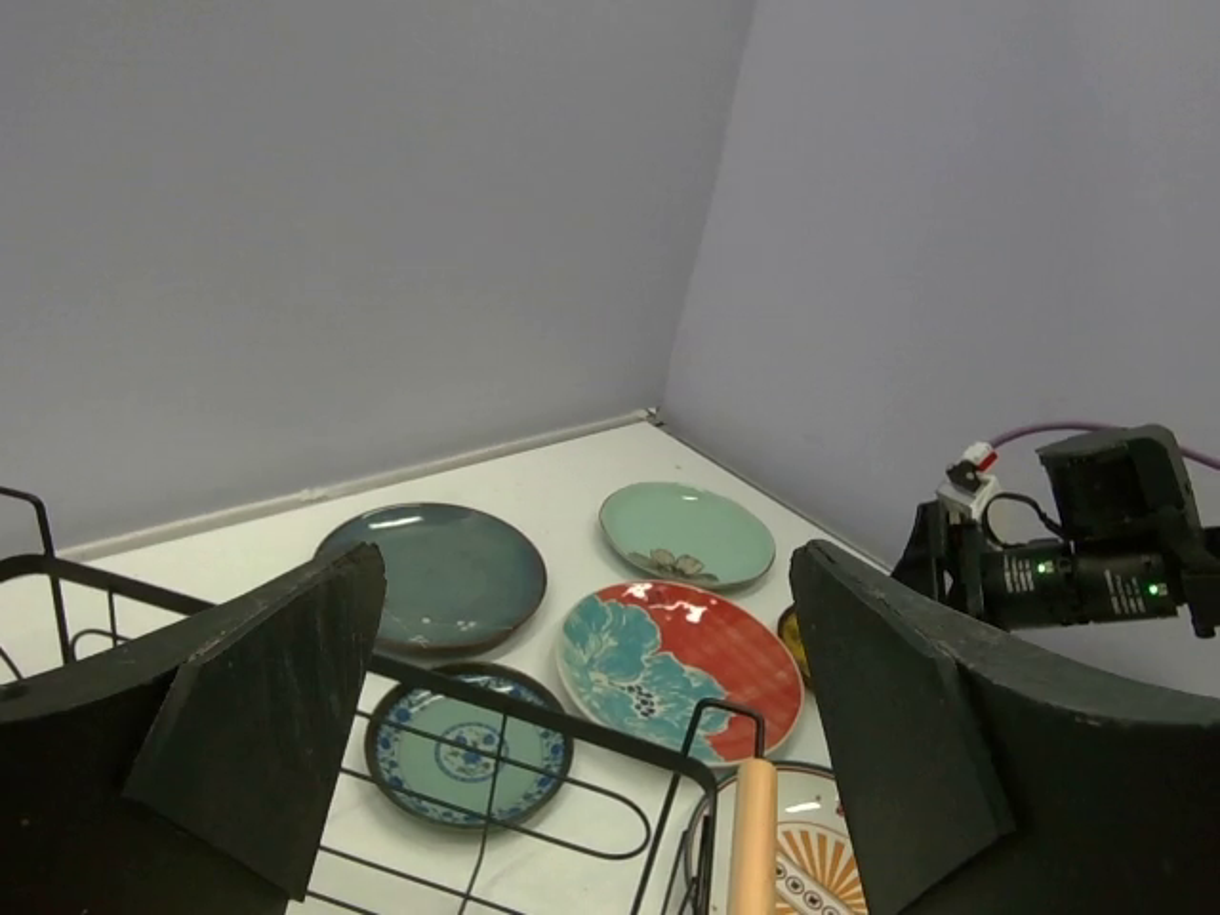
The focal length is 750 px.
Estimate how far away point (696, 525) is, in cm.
87.0
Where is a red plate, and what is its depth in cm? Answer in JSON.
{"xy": [650, 649], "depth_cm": 67.2}
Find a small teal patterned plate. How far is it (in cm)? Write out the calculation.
Pixel: (679, 532)
Edges: (601, 517), (775, 553)
Span in the image = √((775 − 601)² + (553 − 517)²) = 178 px
True span ≈ 19.7 cm
Depth = focal length × true span ÷ span in the image = 750 × 19.7 ÷ 178 = 83.0 cm
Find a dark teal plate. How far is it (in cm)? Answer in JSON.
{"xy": [464, 572], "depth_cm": 71.3}
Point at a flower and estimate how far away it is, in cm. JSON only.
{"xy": [630, 685], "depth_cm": 63.0}
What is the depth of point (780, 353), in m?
0.988
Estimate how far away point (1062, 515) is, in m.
0.471
